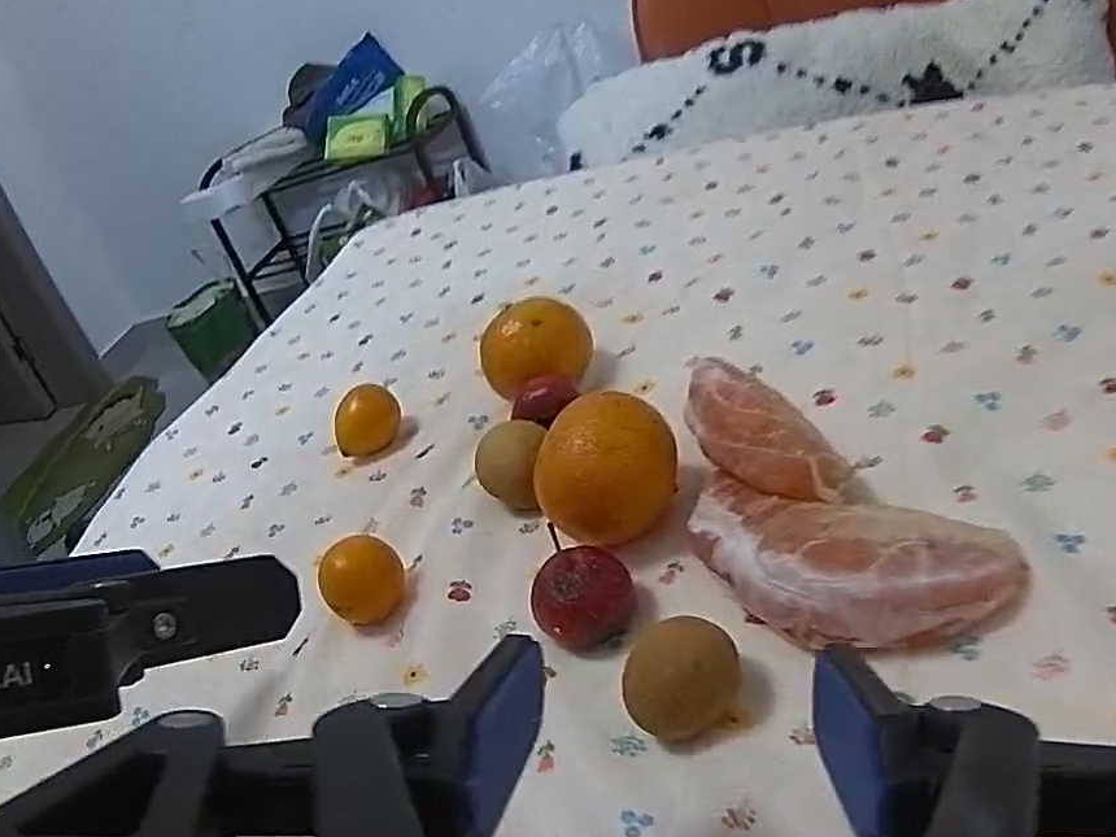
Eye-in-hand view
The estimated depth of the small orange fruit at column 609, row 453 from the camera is 0.25 m.
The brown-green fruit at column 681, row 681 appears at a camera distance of 0.20 m.
